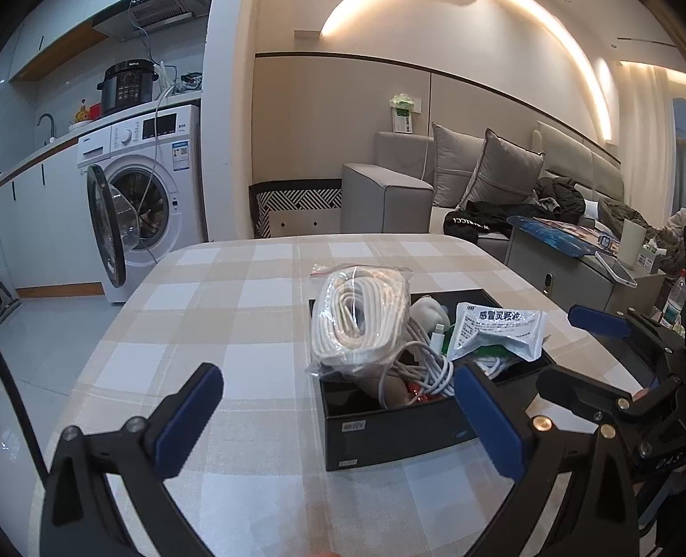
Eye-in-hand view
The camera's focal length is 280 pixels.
Q: So how far away from us is the spot at (307, 424) in this picture in cm? No need to be exact.
A: roughly 20 centimeters
Q: From the camera, how far is the washing machine at (139, 202) in cm? No need to be exact.
A: roughly 86 centimeters
Q: Give me the depth of the black open box at (396, 431). (in cm) No need to be exact.
A: roughly 15 centimeters
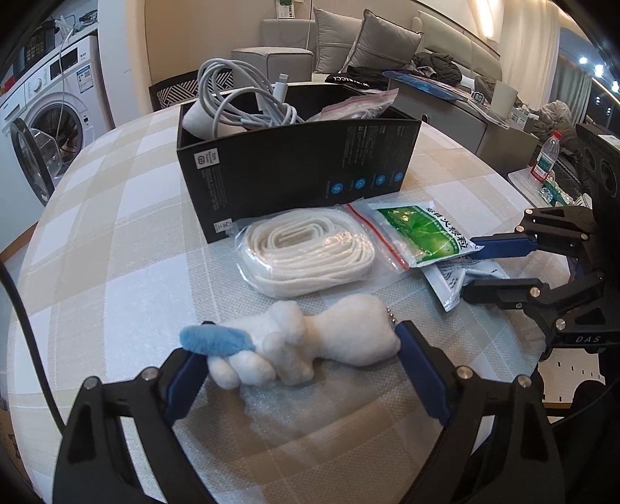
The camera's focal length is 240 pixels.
Q: So how far away from us is the green packet at (422, 232) in this picture in cm? No need to be exact.
A: roughly 15 centimeters
Q: From the camera, how far is the black open box at (294, 166) in cm? No need to be exact.
A: roughly 14 centimeters
Q: Give me the depth of the spot at (280, 269). (in cm) No need to be exact.
A: roughly 12 centimeters
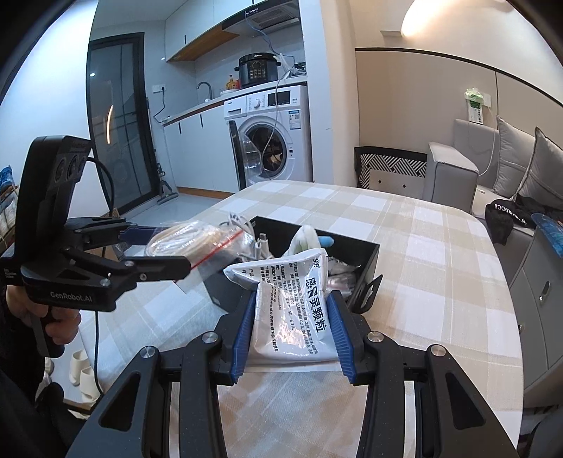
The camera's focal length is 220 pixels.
Q: So how far away from us is the white sachet at (299, 310) in this picture in cm? No need to be exact.
A: roughly 12 centimeters
Q: From the camera, how far is the washing machine at (271, 137) in cm? No need to be exact.
A: roughly 117 centimeters
Q: Give me the depth of the spot at (181, 228). (in cm) No need to be exact.
A: roughly 18 centimeters
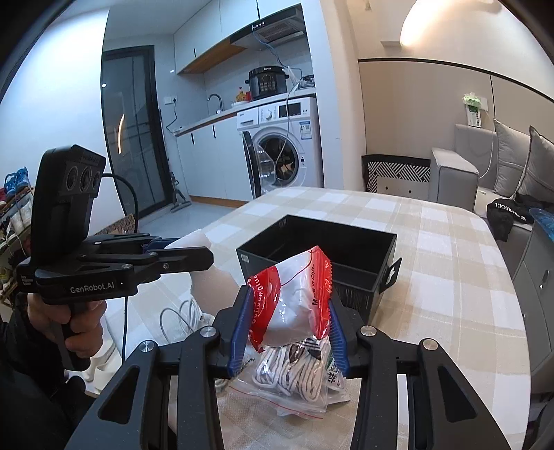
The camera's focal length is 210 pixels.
Q: So how far away from us is the spot at (155, 134) in this picture in cm? No need to be exact.
A: roughly 180 centimeters
Q: From the camera, how far is the red-and-white plastic packet at (294, 297) in cm? No need to be exact.
A: roughly 11 centimeters
Q: Give me the depth of the spot at (235, 138). (in cm) No need to be exact.
A: roughly 153 centimeters
